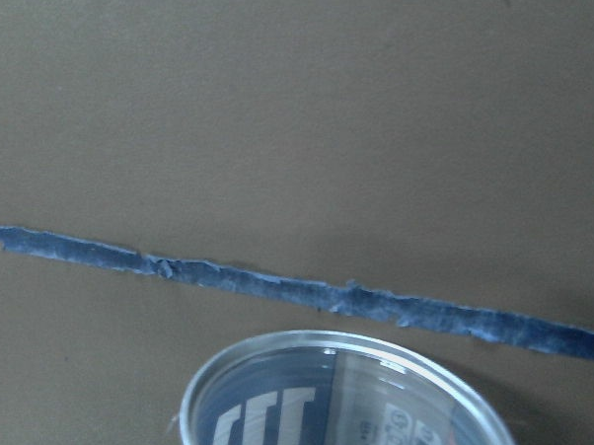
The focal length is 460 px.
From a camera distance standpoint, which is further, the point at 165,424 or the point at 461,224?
the point at 165,424

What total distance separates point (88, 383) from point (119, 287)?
4.2 centimetres

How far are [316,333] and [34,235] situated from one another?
103 millimetres

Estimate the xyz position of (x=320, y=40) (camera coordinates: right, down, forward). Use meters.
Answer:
(0.006, -0.050, 0.126)

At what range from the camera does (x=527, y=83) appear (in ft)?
0.389

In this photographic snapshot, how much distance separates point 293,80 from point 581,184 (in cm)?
8.2

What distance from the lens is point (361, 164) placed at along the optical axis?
131 mm

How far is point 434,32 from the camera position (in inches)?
4.74

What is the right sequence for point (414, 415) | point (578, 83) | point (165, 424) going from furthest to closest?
point (165, 424), point (414, 415), point (578, 83)

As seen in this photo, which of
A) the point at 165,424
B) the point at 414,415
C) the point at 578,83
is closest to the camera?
the point at 578,83

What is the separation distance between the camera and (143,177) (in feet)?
0.477

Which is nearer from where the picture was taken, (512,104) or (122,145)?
(512,104)

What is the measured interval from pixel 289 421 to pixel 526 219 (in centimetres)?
9.3

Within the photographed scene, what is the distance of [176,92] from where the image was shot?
0.138m

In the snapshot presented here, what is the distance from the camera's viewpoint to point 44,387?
0.172 metres

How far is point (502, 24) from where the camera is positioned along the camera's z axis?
11.7 cm

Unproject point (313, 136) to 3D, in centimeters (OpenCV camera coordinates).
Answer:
(0.5, -2.5, 13.2)

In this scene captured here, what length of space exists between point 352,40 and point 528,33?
0.044m

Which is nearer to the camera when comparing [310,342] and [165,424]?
[310,342]

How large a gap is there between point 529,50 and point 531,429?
108 millimetres

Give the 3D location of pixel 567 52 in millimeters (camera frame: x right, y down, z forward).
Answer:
(68, -42, 115)

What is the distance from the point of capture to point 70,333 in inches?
6.47

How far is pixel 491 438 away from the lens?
131 mm
